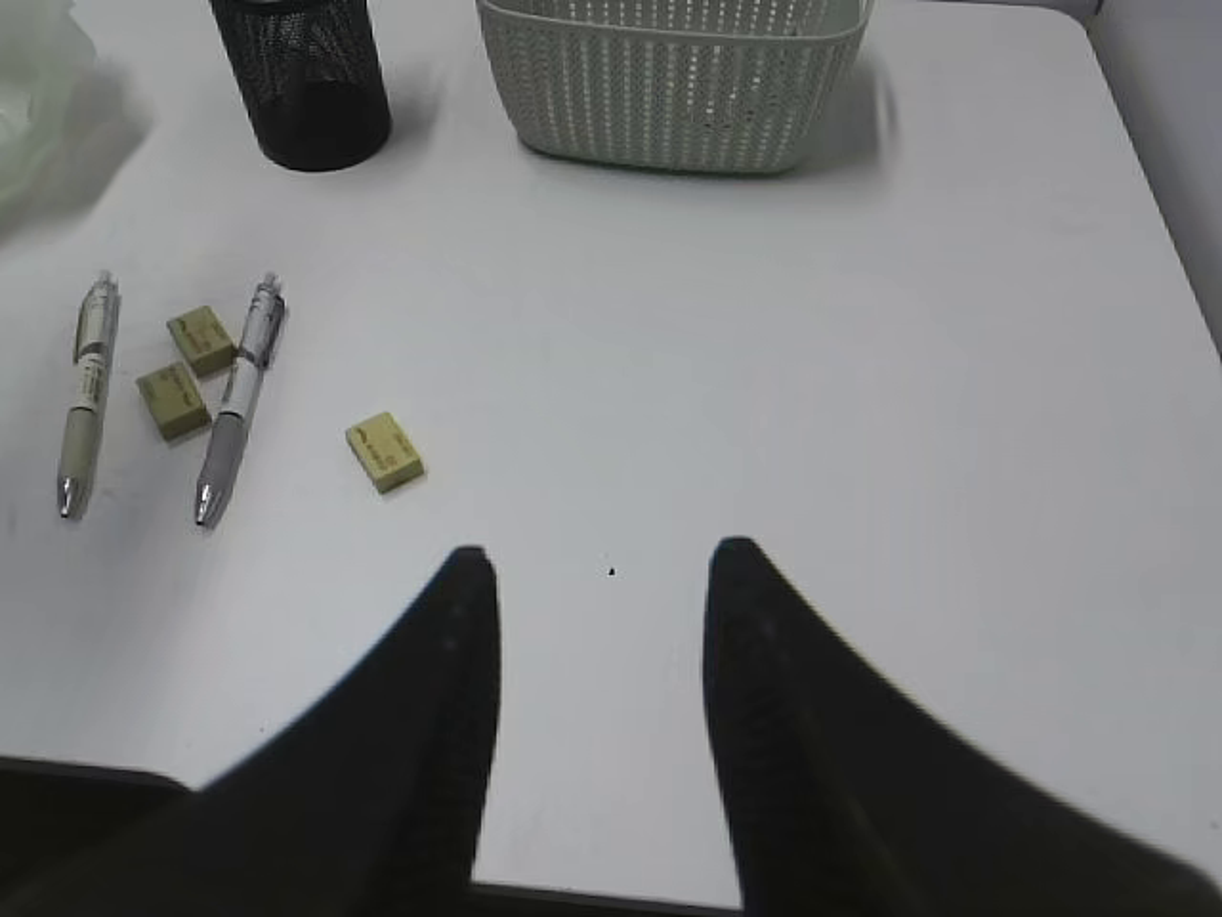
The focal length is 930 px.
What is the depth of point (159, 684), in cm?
33.9
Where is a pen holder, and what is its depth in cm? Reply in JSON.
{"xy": [302, 79], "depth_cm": 48.0}
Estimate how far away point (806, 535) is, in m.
0.379
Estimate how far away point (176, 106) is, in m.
0.547
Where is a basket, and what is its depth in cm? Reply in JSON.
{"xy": [669, 86], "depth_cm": 46.4}
